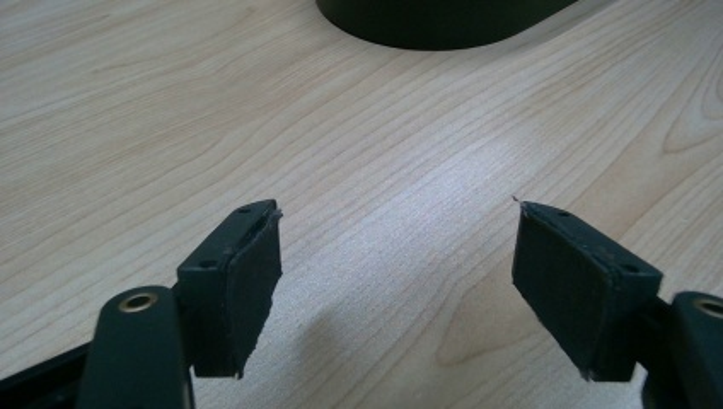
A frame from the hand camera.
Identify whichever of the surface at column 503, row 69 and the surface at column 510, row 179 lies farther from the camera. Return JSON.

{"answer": "surface at column 503, row 69"}

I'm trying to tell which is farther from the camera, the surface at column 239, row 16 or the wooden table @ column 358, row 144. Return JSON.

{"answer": "surface at column 239, row 16"}

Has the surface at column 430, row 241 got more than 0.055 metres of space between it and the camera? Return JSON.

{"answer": true}

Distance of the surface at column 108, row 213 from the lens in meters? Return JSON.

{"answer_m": 0.148}

